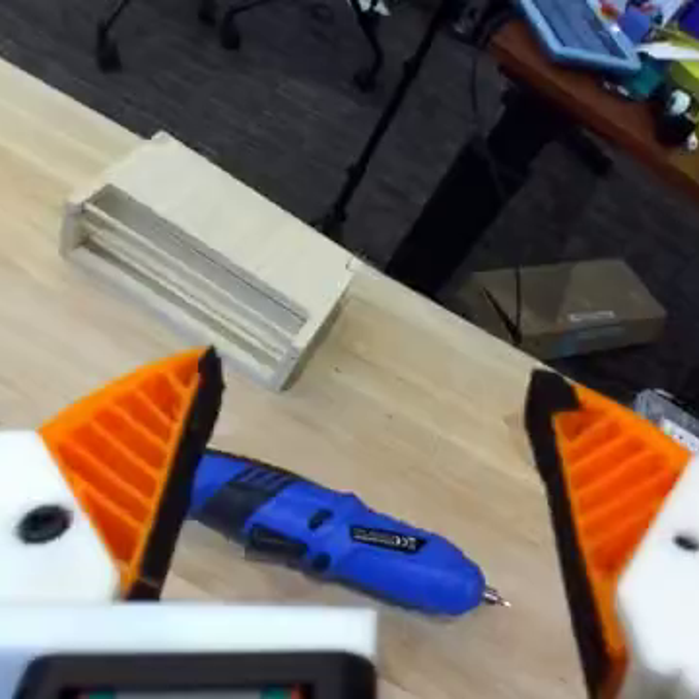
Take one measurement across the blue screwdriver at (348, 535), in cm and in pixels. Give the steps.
Actual size ≈ 4.9 cm
Opposite edges: (332, 582), (361, 501)
Apparent size = √((361 − 332)² + (582 − 501)²) = 86 px
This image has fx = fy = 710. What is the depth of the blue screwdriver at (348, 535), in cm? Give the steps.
Distance = focal length × actual size ÷ apparent size = 710 × 4.9 ÷ 86 = 40.5 cm
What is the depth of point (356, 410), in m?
0.523
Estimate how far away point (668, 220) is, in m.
2.794
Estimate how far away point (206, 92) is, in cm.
210.7
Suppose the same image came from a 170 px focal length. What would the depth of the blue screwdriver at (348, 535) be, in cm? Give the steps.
Distance = focal length × actual size ÷ apparent size = 170 × 4.9 ÷ 86 = 9.7 cm
